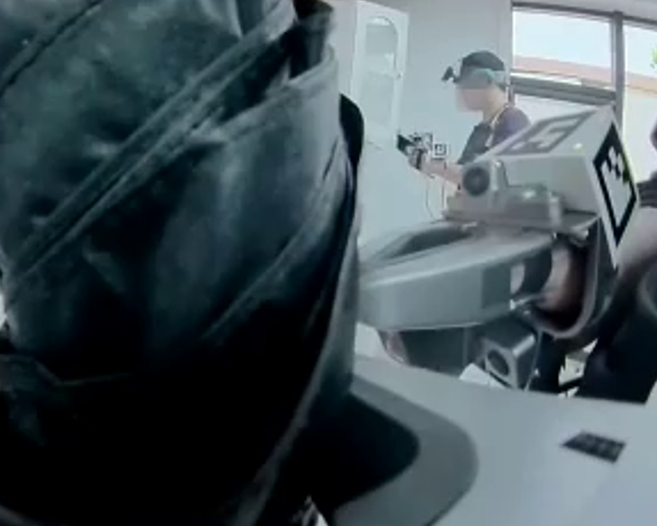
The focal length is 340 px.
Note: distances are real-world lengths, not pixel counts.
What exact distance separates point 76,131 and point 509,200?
221mm

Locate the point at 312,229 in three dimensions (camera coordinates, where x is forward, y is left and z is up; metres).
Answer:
(0.079, 0.003, 0.007)

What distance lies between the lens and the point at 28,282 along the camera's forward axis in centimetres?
5.3

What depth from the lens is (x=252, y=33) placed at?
6.1 cm

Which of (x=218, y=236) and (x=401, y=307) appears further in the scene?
(x=401, y=307)

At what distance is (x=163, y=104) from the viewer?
0.055m

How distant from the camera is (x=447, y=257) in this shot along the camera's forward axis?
0.172m

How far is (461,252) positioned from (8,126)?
18.3 cm

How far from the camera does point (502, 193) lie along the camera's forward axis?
21.1cm

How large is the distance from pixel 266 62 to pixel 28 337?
0.080 meters

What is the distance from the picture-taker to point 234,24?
5.8cm

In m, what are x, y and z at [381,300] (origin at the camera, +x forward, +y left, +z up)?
(0.161, -0.023, -0.016)

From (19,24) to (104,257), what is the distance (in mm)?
52

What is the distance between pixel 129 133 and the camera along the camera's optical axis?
54 millimetres

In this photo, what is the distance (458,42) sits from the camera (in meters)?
2.606

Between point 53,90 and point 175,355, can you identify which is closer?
point 53,90

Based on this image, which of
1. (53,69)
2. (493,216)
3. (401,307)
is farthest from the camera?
(493,216)

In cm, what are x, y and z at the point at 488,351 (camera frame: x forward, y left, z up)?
(22.0, -9.8, -5.4)

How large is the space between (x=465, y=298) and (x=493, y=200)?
3.21 inches

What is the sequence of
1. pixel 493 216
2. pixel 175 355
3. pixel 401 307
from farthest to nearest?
pixel 493 216
pixel 401 307
pixel 175 355

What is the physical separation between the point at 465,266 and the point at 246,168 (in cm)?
12.4

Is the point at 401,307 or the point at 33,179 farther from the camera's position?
the point at 401,307

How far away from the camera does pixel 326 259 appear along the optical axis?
85 mm
